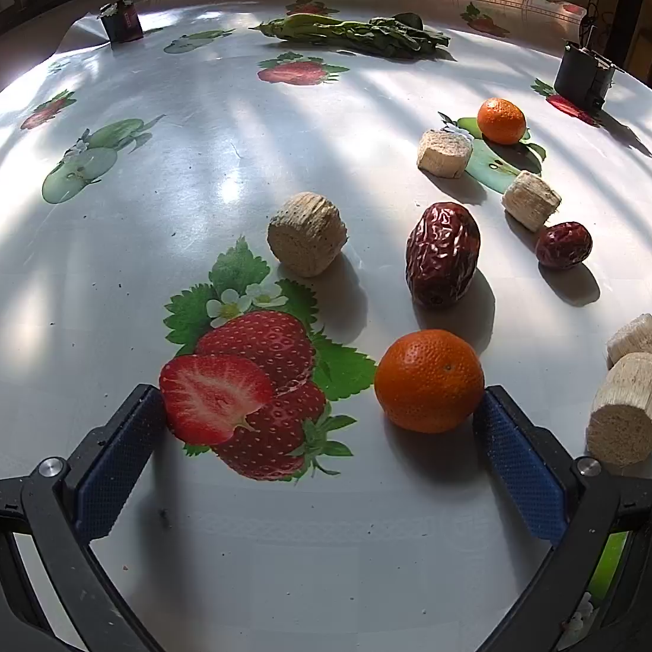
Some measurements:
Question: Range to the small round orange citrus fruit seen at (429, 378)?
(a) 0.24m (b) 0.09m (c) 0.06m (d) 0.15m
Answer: (b)

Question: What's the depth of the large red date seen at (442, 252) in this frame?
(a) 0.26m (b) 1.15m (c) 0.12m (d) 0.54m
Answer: (c)

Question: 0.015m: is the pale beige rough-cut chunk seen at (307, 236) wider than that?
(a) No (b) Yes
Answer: (b)

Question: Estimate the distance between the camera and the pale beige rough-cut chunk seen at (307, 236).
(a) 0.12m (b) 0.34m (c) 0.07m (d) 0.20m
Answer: (a)

